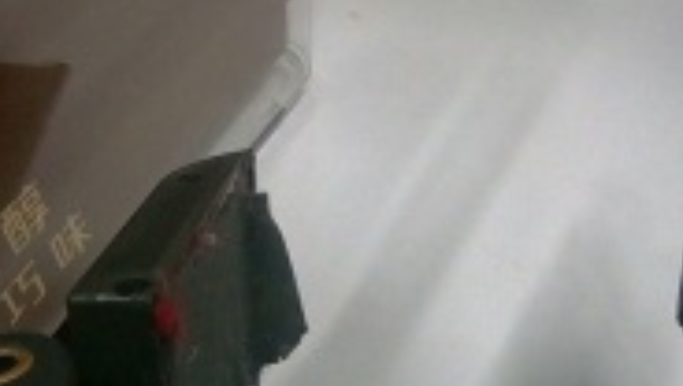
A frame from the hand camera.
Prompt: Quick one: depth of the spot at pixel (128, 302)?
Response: 2.6 inches.

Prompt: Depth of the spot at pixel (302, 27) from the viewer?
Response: 6.2 inches.

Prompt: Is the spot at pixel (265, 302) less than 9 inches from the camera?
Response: Yes.

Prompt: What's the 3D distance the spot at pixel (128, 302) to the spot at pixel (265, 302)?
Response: 1.2 inches.

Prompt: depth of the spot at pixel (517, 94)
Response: 6.1 inches.

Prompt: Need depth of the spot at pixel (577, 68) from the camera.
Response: 6.3 inches.

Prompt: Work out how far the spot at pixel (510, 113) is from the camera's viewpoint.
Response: 6.0 inches.

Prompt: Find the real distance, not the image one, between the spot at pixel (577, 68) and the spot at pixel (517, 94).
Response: 0.6 inches.

